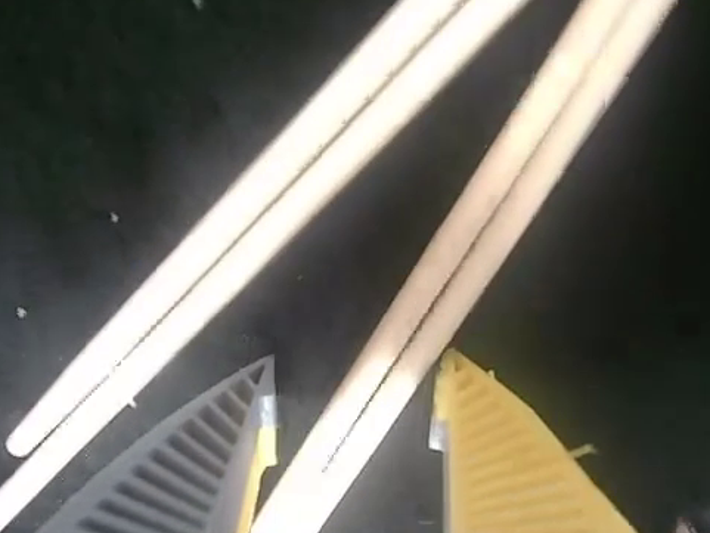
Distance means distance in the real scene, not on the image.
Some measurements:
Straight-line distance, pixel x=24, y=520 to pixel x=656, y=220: 14.8 cm.
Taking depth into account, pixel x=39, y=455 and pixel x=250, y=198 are 7.4 cm apart.
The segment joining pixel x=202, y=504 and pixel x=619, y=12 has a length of 9.6 cm.
